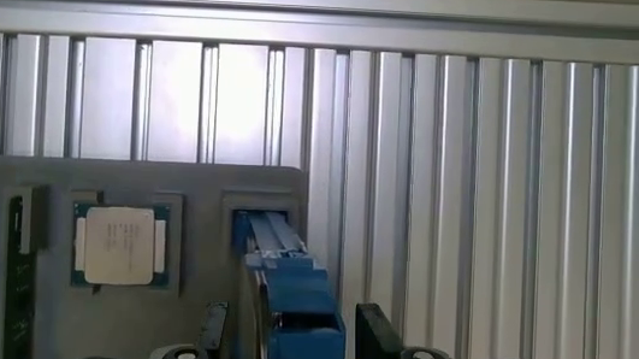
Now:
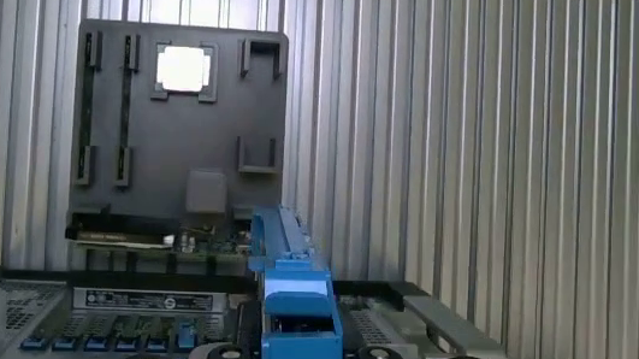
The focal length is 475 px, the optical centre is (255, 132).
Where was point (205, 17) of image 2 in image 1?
[173, 144]
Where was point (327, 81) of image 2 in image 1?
[385, 249]
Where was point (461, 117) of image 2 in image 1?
[619, 303]
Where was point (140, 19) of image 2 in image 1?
[63, 152]
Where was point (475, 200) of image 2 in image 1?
out of view
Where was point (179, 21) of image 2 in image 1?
[130, 152]
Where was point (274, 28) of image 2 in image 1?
[293, 159]
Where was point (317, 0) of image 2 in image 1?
[366, 108]
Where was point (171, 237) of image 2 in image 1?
out of view
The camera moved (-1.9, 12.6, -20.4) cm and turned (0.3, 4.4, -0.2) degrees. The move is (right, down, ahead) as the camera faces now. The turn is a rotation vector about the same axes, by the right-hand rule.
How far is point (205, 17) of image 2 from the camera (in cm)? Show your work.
Same point in image 1: (173, 144)
Lens distortion: small
With the camera's turn undone = (173, 144) rotated by (-0.3, -4.4, 0.2) degrees = (135, 146)
Shift in y = 146 − 17 = 129 px
Pixels from centre = 146 − 132 = 14 px
Depth = (focal length × move down − pixels from centre × move ahead) ÷ shift = (475 × 12.6 − 14 × (-20.4)) ÷ 129 = (5985 − (-285.6)) ÷ 129 = 6270.6 ÷ 129 = 48.6 cm
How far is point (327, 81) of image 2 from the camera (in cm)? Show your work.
Same point in image 1: (385, 249)
Lens distortion: small
With the camera's turn undone = (385, 249) rotated by (-0.3, -4.4, 0.2) degrees = (346, 250)
Shift in y = 250 − 81 = 169 px
Pixels from centre = 250 − 132 = 118 px
Depth = (focal length × move down − pixels from centre × move ahead) ÷ shift = (475 × 12.6 − 118 × (-20.4)) ÷ 169 = (5985 − (-2407.2)) ÷ 169 = 8392.2 ÷ 169 = 49.7 cm
